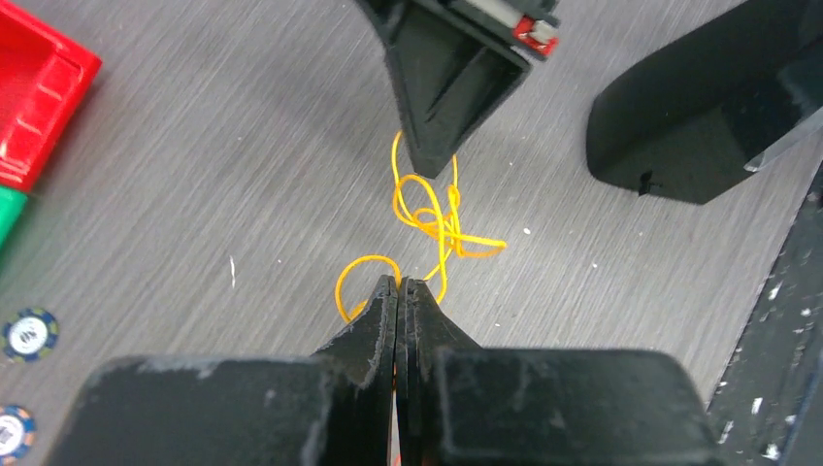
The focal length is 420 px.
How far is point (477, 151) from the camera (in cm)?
36.0
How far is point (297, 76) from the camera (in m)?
0.368
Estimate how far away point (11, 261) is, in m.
0.331
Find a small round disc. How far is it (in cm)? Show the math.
Position in the image: (29, 329)
Edges: (29, 308), (29, 361)
Size in pixels = 361 − 308 = 53 px
True size ≈ 4.1 cm
Depth = focal length × true size ÷ size in pixels = 420 × 4.1 ÷ 53 = 32.5 cm
